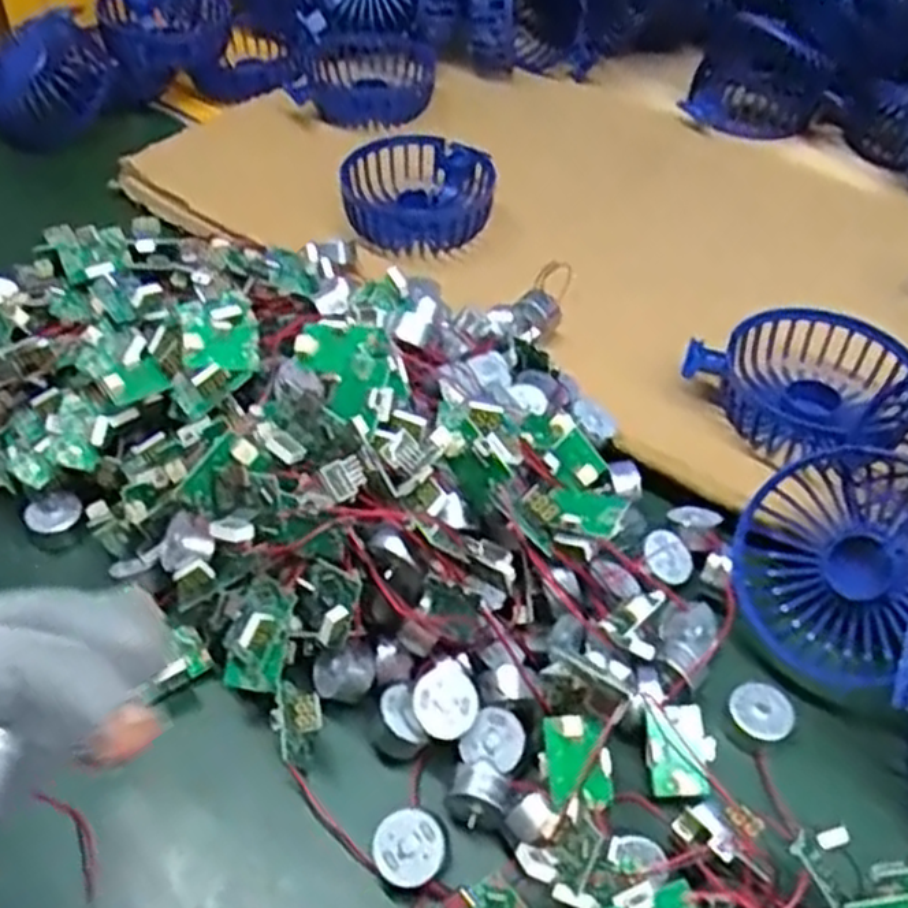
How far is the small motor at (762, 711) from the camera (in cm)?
35.8
